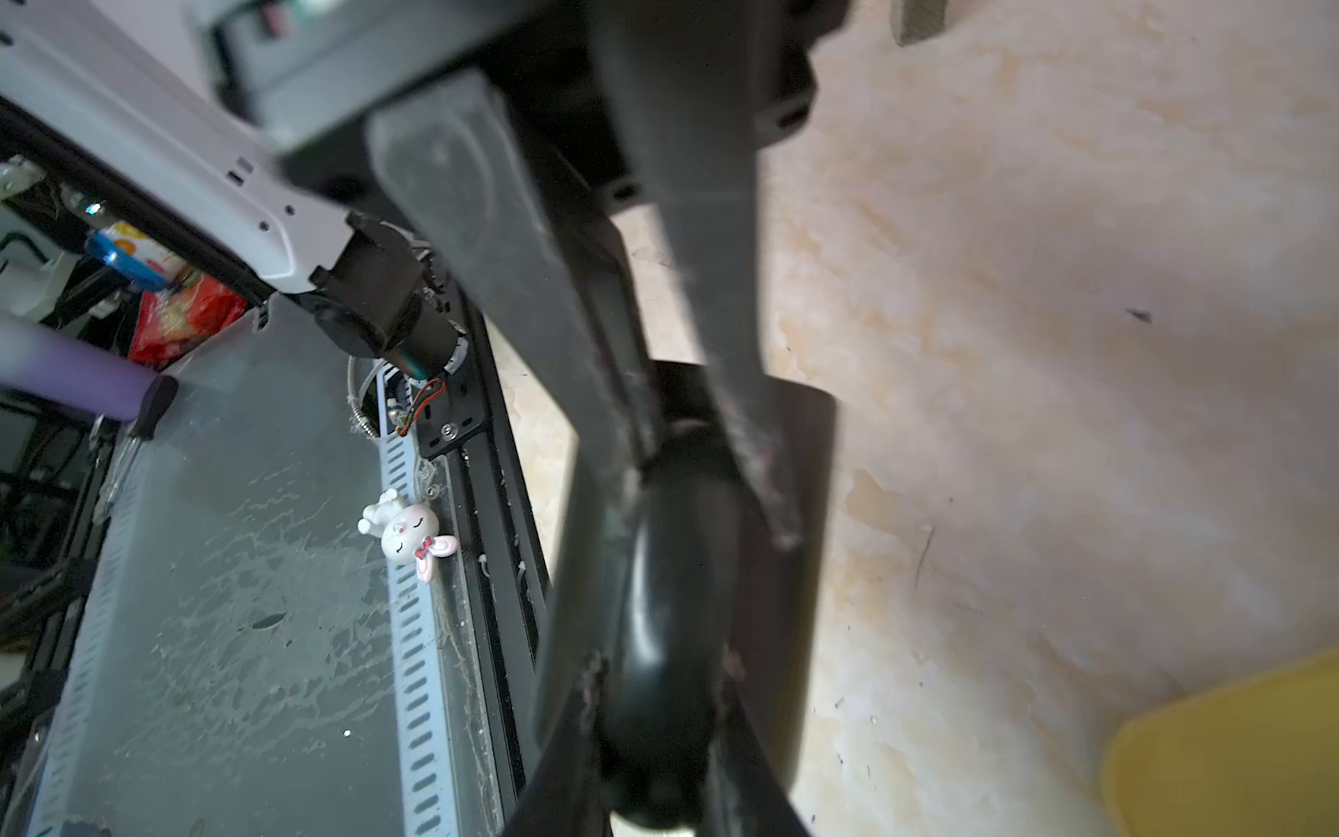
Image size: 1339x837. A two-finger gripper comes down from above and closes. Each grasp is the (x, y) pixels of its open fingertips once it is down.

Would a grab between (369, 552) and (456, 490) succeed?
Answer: Yes

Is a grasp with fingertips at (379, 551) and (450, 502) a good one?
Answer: Yes

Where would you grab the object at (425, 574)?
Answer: [[388, 564], [441, 496]]

